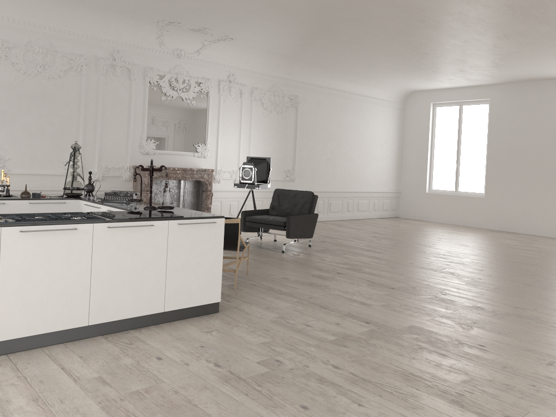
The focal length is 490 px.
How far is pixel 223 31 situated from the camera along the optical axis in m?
8.90

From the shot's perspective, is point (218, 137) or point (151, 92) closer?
point (151, 92)

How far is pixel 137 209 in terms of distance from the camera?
15.4 ft

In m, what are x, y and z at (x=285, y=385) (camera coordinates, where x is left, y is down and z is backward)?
(-0.05, 1.10, -3.17)

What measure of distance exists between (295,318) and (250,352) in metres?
0.93

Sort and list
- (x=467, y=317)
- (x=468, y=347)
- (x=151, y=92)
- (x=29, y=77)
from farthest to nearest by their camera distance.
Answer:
1. (x=151, y=92)
2. (x=29, y=77)
3. (x=467, y=317)
4. (x=468, y=347)

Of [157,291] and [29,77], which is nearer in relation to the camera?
[157,291]

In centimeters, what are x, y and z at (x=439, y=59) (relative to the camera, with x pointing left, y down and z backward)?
(-344, -317, -1020)

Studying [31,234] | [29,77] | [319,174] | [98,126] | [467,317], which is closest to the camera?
[31,234]

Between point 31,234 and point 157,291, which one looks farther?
point 157,291

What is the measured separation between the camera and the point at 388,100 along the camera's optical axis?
14193 millimetres

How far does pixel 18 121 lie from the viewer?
7722 mm

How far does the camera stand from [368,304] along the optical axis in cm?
513

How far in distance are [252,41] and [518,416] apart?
822 cm

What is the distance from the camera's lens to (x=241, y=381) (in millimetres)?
3180

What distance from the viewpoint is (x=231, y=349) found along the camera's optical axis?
12.1 ft

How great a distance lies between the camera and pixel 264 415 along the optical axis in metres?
2.78

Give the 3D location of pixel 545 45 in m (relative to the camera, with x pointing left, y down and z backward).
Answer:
(-4.90, -2.97, -8.75)

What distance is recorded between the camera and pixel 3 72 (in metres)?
7.50

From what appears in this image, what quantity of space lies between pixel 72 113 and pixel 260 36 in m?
3.67

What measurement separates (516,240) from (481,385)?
28.2 ft

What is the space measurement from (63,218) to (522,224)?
1167cm

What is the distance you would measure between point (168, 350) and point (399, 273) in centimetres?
394
